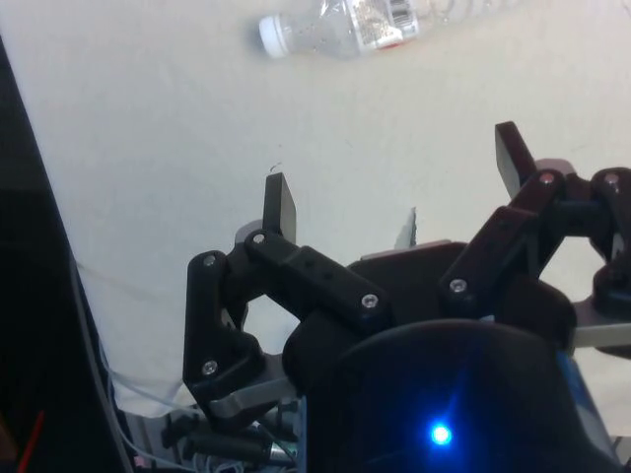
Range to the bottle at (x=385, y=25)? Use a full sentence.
The bottle at (x=385, y=25) sits 46.2 centimetres from the camera.
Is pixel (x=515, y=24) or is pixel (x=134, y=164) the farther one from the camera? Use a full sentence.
Of pixel (x=515, y=24) and pixel (x=134, y=164), the camera is farther from pixel (x=134, y=164).
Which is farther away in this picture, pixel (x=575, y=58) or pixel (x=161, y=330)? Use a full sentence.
Between pixel (x=575, y=58) and pixel (x=161, y=330), the more distant from the lens is pixel (x=161, y=330).
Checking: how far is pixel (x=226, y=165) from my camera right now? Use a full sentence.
The depth at pixel (x=226, y=165) is 60.3 centimetres.
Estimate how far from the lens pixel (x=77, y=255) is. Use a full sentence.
The z-distance from the camera to pixel (x=77, y=255) is 67.7 centimetres.
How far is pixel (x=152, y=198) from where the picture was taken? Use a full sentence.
The distance from the camera to pixel (x=152, y=198) comes out to 62.8 centimetres.
